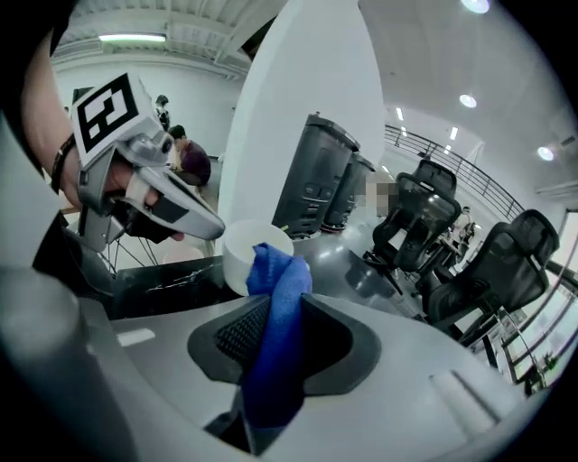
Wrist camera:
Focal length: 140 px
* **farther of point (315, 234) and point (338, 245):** point (315, 234)
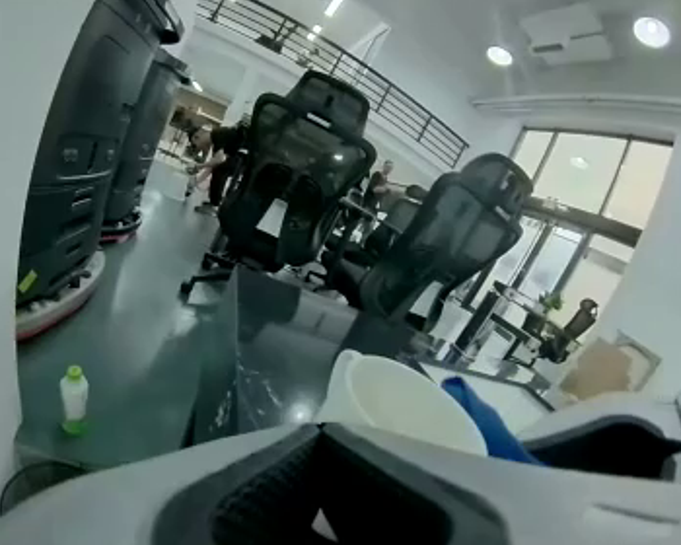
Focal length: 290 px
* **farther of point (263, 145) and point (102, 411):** point (263, 145)
